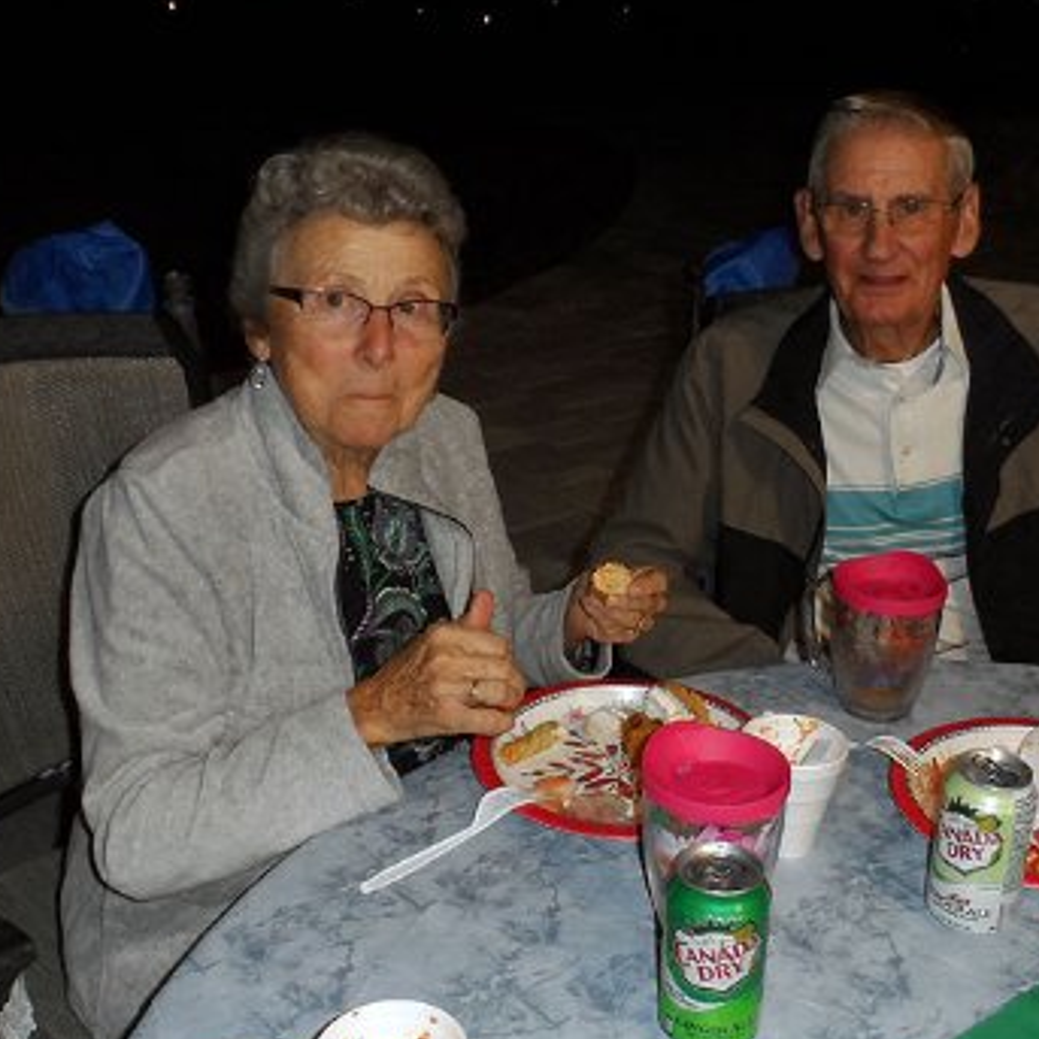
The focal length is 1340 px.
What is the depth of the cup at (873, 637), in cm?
125.4
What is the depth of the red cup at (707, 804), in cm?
94.5
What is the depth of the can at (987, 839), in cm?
96.8
